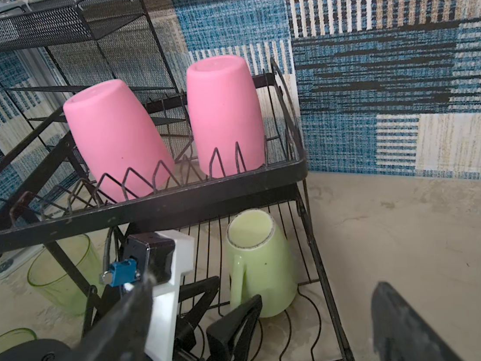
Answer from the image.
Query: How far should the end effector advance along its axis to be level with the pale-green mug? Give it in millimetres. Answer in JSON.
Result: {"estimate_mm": 172}
